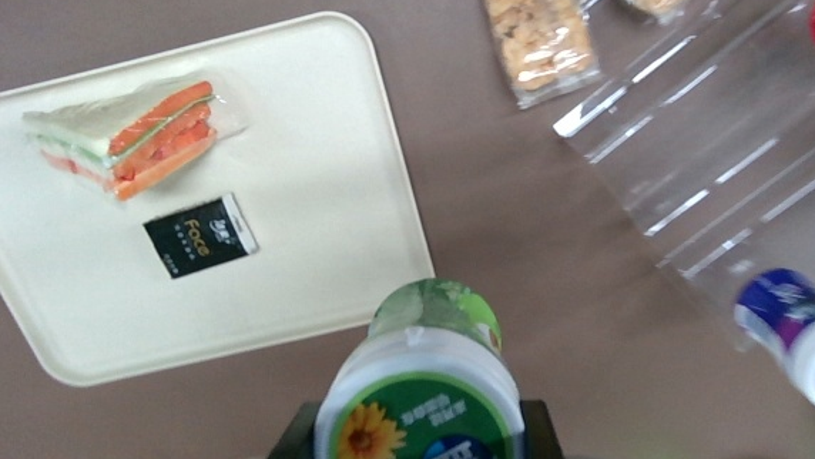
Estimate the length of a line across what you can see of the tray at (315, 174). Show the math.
Physical size ≈ 27.3 cm
Opposite edges: (160, 54), (235, 353)
Size in the image = √((235 - 160)² + (353 - 54)²) = 308 px
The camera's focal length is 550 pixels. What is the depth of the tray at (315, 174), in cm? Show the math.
Depth = focal length · physical size / size in the image = 550 · 27.3 / 308 = 48.8 cm
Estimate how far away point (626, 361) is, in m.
0.544
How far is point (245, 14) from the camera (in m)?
0.429
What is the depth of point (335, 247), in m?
0.493
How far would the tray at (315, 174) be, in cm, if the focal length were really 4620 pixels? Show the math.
Depth = focal length · physical size / size in the image = 4620 · 27.3 / 308 = 409.5 cm
